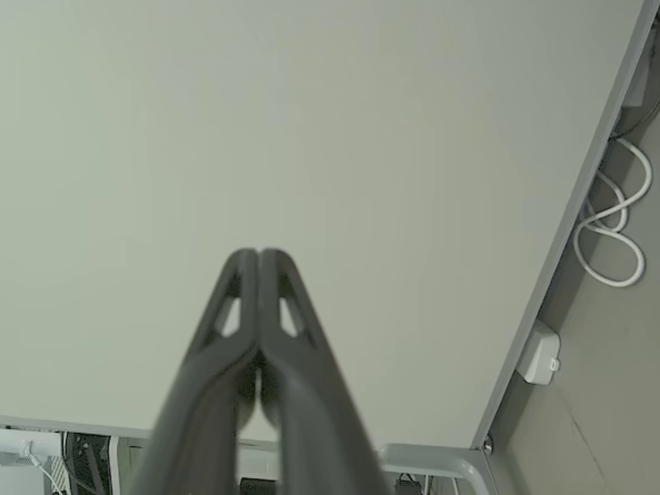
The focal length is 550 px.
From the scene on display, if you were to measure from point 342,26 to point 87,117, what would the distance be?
347mm

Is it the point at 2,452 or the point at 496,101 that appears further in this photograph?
the point at 2,452

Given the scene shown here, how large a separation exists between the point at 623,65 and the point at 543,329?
1.467 feet

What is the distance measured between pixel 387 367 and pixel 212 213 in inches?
16.10

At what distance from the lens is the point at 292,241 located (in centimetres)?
80.1

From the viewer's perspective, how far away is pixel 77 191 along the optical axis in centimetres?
73.3

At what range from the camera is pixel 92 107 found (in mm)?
675

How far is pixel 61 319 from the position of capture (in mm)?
840

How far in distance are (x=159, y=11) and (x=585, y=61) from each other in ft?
1.746

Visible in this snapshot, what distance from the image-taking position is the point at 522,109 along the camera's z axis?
0.738m

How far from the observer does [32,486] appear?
1.229 meters

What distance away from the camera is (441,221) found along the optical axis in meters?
0.813

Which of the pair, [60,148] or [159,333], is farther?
[159,333]

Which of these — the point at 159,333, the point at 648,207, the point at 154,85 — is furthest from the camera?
the point at 159,333

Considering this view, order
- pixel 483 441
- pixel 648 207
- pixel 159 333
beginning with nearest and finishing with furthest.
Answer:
pixel 648 207 < pixel 159 333 < pixel 483 441

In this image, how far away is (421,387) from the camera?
0.980m

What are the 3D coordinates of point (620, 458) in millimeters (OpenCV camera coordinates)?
(392, 288, 786)

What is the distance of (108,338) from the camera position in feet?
2.842

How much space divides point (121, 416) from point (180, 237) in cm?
40.0

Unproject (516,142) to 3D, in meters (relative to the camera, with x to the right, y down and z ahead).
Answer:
(0.247, -0.140, 0.762)

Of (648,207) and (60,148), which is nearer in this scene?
(60,148)

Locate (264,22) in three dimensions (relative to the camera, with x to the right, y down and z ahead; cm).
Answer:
(-8.0, -27.2, 64.9)

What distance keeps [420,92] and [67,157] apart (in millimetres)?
478
